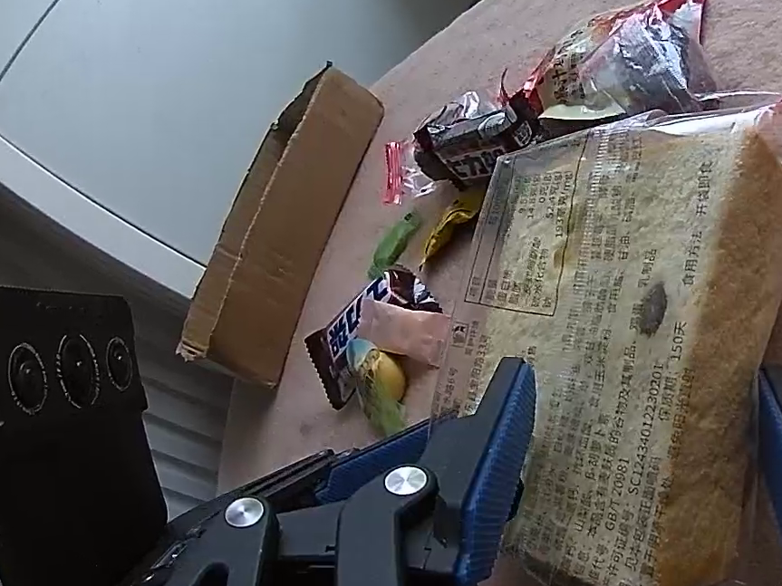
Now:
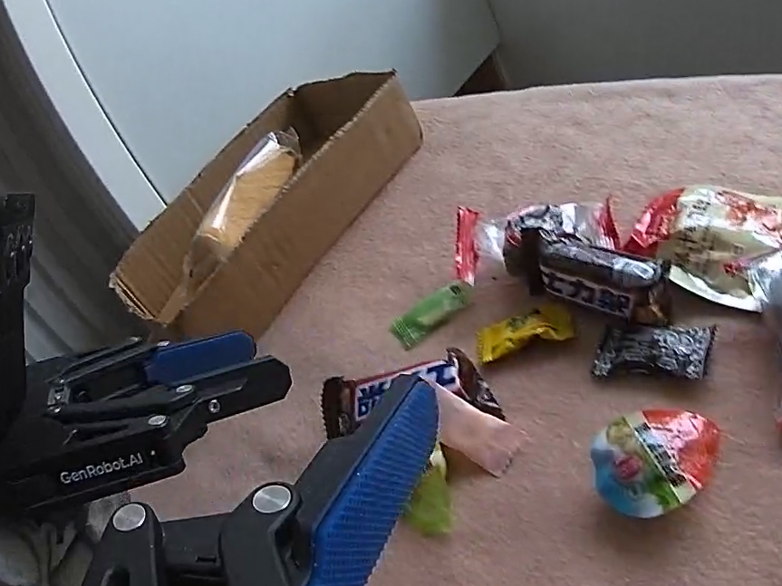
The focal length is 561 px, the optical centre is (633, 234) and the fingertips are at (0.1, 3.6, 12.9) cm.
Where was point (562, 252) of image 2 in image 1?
[445, 137]
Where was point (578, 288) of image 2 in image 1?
[471, 163]
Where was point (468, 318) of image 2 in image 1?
[418, 236]
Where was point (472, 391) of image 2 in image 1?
[409, 296]
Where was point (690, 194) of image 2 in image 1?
[569, 33]
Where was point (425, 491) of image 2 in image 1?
[378, 400]
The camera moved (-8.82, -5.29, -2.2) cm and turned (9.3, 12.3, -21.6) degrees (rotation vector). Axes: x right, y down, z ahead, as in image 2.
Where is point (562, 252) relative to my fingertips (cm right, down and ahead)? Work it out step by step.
Same point in image 1: (445, 137)
Lens distortion: small
Without the rotation = (445, 137) rotated by (-9.3, -12.3, 21.6) degrees = (345, 133)
Disparity in x = 345 - 562 = -217 px
Pixels from centre = 345 - 633 = -288 px
Depth = (focal length · move right - pixels from centre · move ahead) / disparity = (561 · (-8.82) - (-288) · (-2.2)) / (-217) = (-4948.02 - 633.6) / (-217) = -5581.62 / (-217) = 25.7 cm
Right of the camera = (x - centre x) · depth / focal length = (562 - 633) · 25.7 / 561 = -3.3 cm
Down from the camera = (y - centre y) · depth / focal length = (252 - 234) · 25.7 / 561 = 0.8 cm
Offset = (right, down, depth) - fingertips = (-3.3, 0.8, 25.7) - (0.1, 3.6, 12.9) = (-3.4, -2.8, 12.8) cm
If I closed now, would that point be between the fingertips? no
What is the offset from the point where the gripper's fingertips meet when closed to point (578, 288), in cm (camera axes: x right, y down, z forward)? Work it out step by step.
Same point in image 1: (471, 163)
Lens distortion: small
Without the rotation = (471, 163) rotated by (-9.3, -12.3, 21.6) degrees = (361, 169)
Disparity in x = 361 - 578 = -217 px
Pixels from centre = 361 - 633 = -272 px
Depth = (focal length · move right - pixels from centre · move ahead) / disparity = (561 · (-8.82) - (-272) · (-2.2)) / (-217) = (-4948.02 - 598.4) / (-217) = -5546.42 / (-217) = 25.6 cm
Right of the camera = (x - centre x) · depth / focal length = (578 - 633) · 25.6 / 561 = -2.5 cm
Down from the camera = (y - centre y) · depth / focal length = (288 - 234) · 25.6 / 561 = 2.5 cm
Offset = (right, down, depth) - fingertips = (-2.5, 2.5, 25.6) - (0.1, 3.6, 12.9) = (-2.6, -1.1, 12.7) cm
If I closed now, would that point be between the fingertips? no
